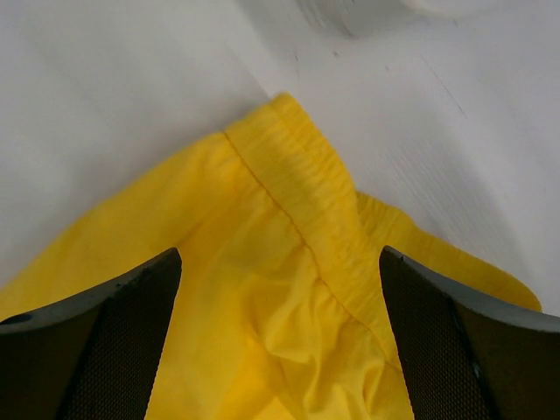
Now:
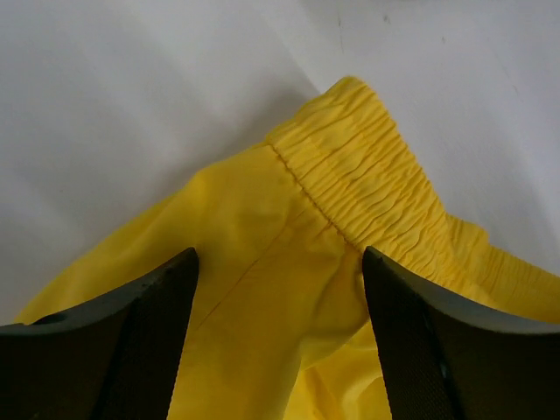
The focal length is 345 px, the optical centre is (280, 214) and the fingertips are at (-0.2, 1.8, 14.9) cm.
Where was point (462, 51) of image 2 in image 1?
[405, 76]
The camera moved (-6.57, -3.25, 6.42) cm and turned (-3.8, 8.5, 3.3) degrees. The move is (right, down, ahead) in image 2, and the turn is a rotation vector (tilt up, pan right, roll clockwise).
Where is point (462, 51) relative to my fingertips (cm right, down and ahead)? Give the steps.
Same point in image 1: (405, 76)
Lens distortion: small
With the camera's turn undone = (405, 76) rotated by (3.8, -8.5, -3.3) degrees = (344, 49)
Parallax in x = 344 - 462 = -118 px
Pixels from centre = 344 - 280 = 64 px
Depth = (focal length * move right - pixels from centre * move ahead) / parallax = (345 * (-6.57) - 64 * 6.42) / (-118) = (-2266.65 - 410.88) / (-118) = -2677.53 / (-118) = 22.7 cm
Right of the camera: about 12.2 cm
Down from the camera: about -10.9 cm
From the fingertips = (right, down, depth) - fingertips = (12.2, -10.9, 22.7) - (-0.2, 1.8, 14.9) = (12.4, -12.7, 7.8) cm
If I closed now, would that point be between the fingertips? no
